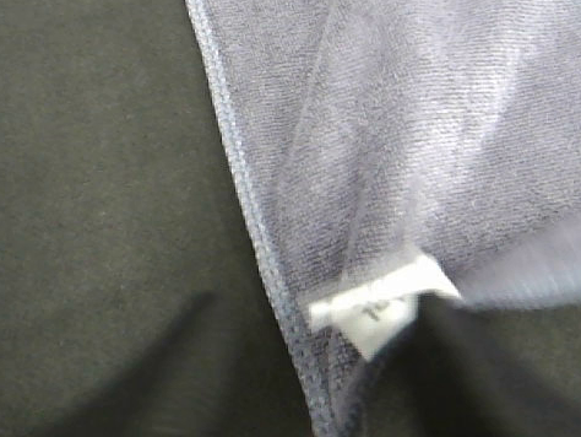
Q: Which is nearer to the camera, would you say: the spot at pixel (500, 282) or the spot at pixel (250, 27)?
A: the spot at pixel (500, 282)
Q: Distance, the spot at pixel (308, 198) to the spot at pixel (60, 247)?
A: 74 mm
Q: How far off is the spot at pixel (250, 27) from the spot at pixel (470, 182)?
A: 91 mm
